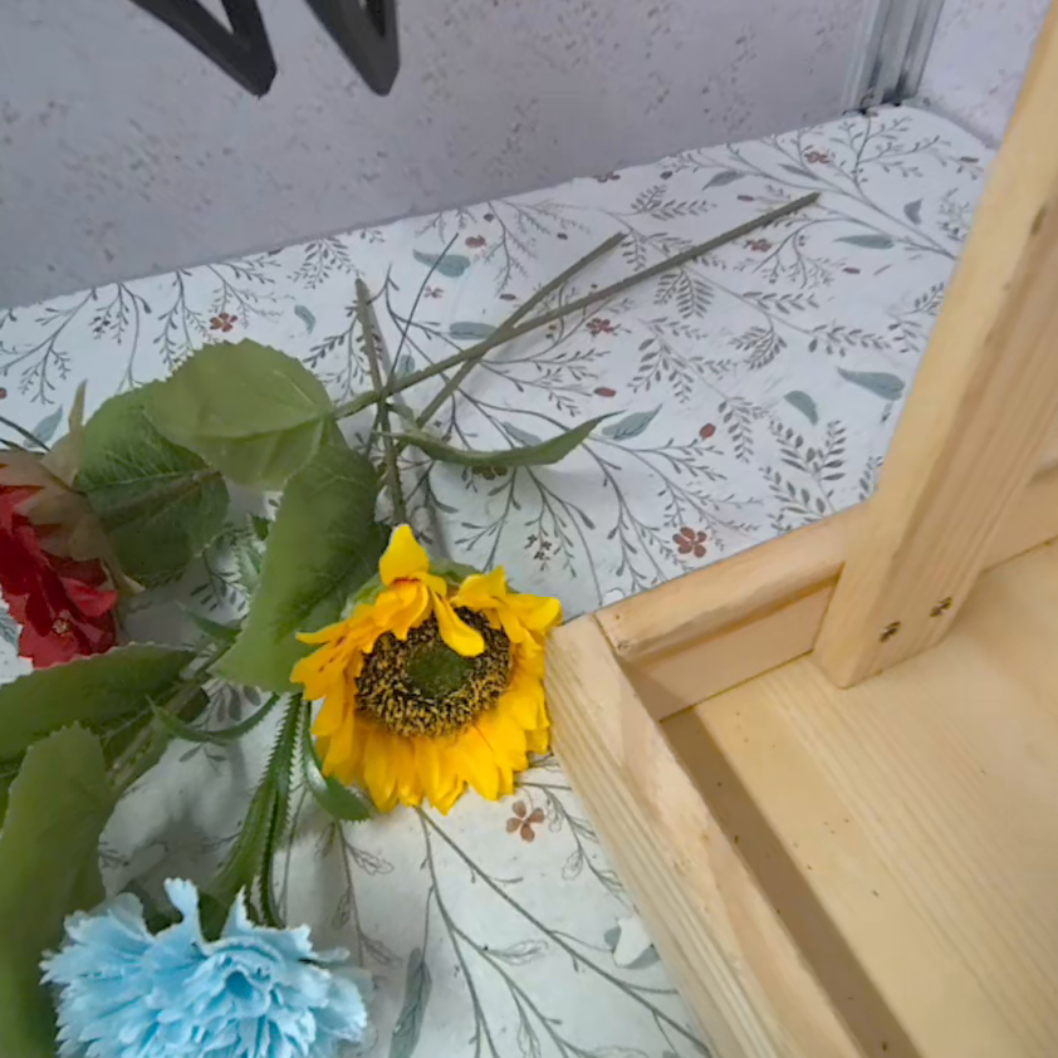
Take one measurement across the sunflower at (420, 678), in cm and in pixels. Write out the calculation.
True span ~ 7.9 cm
Edge pixels: (325, 628), (547, 747)
Apparent span = sqrt((547 - 325)**2 + (747 - 628)**2) = 252 px
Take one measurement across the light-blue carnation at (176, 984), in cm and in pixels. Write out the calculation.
True span ~ 7.0 cm
Edge pixels: (43, 963), (365, 1016)
Apparent span = sqrt((365 - 43)**2 + (1016 - 963)**2) = 326 px
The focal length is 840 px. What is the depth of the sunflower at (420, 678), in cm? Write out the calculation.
Depth = focal length * true span / apparent span = 840 * 7.9 / 252 = 26.3 cm
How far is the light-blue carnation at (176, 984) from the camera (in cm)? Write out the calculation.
Depth = focal length * true span / apparent span = 840 * 7.0 / 326 = 18.0 cm
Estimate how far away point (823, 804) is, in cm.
26.2
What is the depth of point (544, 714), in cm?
26.6
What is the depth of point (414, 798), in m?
0.263
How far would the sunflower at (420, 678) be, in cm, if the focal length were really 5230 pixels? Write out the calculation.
Depth = focal length * true span / apparent span = 5230 * 7.9 / 252 = 164.0 cm
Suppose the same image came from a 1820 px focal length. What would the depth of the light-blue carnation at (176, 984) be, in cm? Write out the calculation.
Depth = focal length * true span / apparent span = 1820 * 7.0 / 326 = 39.1 cm
